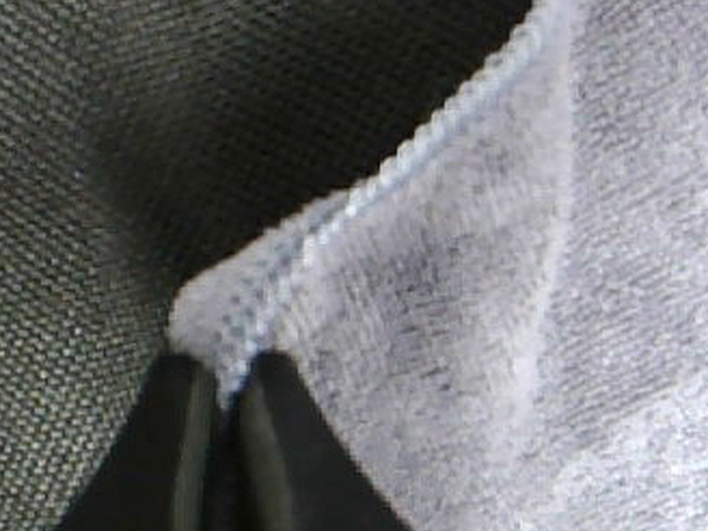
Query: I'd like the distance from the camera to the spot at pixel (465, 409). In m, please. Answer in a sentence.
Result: Along the camera's viewing axis, the spot at pixel (465, 409) is 0.142 m out.
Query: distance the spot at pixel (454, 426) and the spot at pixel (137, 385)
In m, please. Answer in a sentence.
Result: Measured in 3D, the distance from the spot at pixel (454, 426) to the spot at pixel (137, 385) is 0.046 m.
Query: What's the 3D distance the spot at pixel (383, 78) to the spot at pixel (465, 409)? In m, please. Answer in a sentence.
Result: In the real scene, the spot at pixel (383, 78) and the spot at pixel (465, 409) are separated by 0.044 m, point to point.
